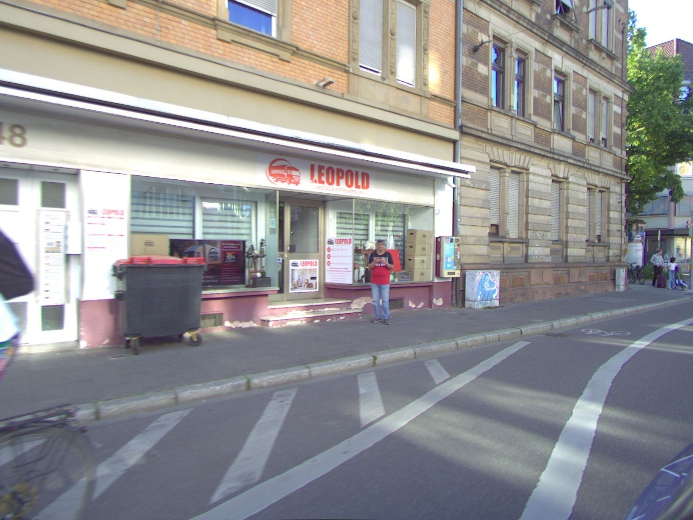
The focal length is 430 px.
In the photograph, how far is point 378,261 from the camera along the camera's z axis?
9.07 metres

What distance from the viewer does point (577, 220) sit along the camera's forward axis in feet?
53.1

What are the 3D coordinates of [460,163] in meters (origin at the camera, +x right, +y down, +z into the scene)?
(2.70, -2.22, 10.31)

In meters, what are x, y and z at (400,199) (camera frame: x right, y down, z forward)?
(1.29, -1.40, 10.31)

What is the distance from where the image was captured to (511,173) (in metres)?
13.6

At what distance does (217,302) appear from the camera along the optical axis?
7.66 metres

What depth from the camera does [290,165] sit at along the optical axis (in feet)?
27.6

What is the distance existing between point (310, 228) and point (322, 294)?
165 cm

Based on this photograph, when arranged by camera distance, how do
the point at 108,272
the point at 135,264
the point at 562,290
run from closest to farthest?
the point at 135,264, the point at 108,272, the point at 562,290

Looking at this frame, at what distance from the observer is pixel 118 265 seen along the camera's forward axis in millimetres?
6122

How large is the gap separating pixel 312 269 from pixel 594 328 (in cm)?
629

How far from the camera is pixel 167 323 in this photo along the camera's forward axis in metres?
6.21

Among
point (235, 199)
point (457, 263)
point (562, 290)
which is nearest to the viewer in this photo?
point (235, 199)

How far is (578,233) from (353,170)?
1090 centimetres

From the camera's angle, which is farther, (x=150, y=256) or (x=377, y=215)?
(x=377, y=215)

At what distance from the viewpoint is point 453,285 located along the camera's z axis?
38.1ft

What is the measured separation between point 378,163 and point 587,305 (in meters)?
7.32

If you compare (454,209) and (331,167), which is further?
(454,209)

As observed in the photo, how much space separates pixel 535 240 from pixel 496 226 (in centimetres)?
167

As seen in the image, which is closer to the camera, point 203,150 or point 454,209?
point 203,150

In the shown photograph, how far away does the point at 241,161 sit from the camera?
7.81m

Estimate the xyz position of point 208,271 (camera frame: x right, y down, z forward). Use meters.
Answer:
(-2.52, 0.20, 7.73)

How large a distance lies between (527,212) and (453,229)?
4.01m
